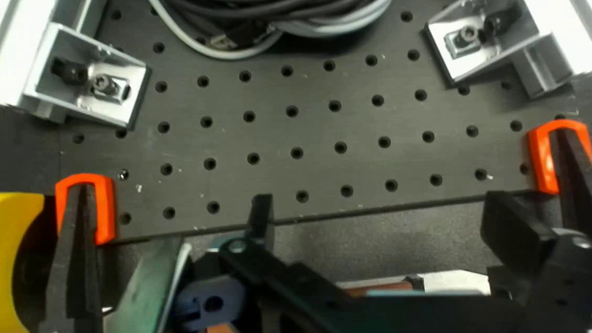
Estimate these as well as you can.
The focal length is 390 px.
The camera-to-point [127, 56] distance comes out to 230 millimeters.
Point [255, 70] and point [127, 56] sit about 75 millimeters from each other.
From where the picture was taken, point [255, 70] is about 242 millimeters away.
